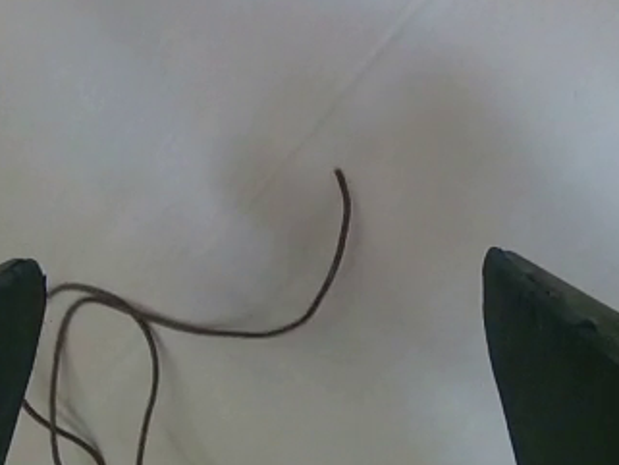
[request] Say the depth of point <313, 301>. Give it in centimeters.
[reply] Close to 22.4 centimeters.
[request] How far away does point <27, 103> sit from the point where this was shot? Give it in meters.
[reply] The depth is 0.220 meters.
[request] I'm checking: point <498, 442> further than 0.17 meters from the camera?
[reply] Yes
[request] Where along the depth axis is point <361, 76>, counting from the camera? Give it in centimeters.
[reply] Somewhere near 20.7 centimeters.
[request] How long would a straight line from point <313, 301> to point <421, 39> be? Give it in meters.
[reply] Best guess: 0.080 meters.
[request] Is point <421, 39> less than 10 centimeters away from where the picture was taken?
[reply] No
